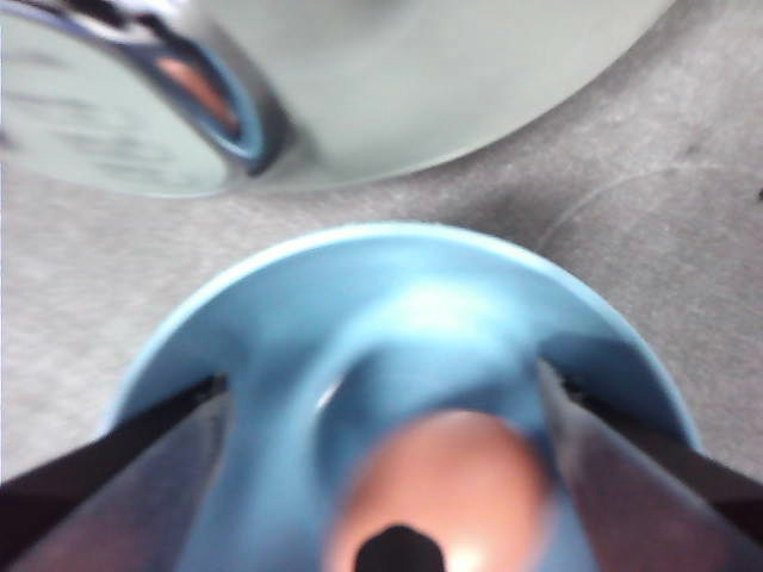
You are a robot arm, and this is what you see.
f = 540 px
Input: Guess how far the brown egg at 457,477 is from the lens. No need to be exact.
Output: 116 mm
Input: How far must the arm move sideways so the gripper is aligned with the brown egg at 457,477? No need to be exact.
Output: Right: 14 mm
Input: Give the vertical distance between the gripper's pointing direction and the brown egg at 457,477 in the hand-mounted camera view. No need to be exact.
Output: Down: 8 mm
